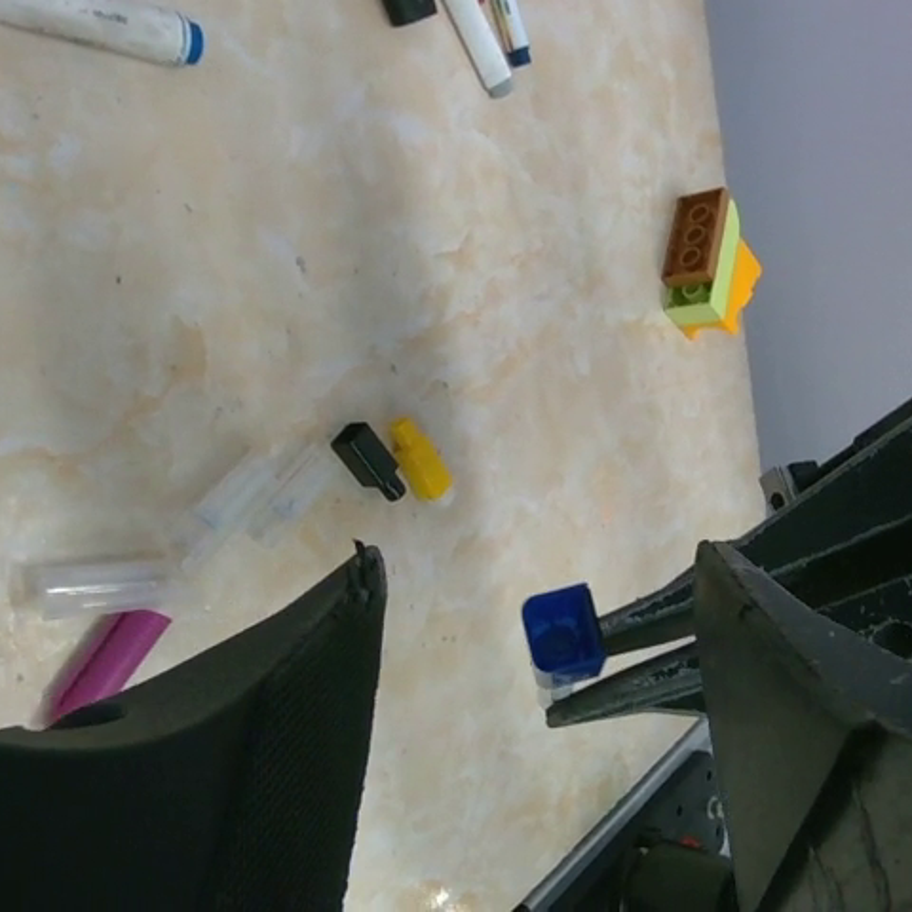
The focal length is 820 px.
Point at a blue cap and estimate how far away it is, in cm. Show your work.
Pixel: (557, 612)
Opposite edges: (529, 644), (598, 628)
Apparent span = sqrt((598 - 529)**2 + (644 - 628)**2) = 71 px
Actual span ~ 1.2 cm
Depth = focal length * actual span / apparent span = 820 * 1.2 / 71 = 13.9 cm
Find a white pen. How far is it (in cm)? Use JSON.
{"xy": [483, 61], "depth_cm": 37.1}
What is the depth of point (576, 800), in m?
0.427
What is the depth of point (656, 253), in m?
0.503
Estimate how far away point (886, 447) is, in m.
0.176
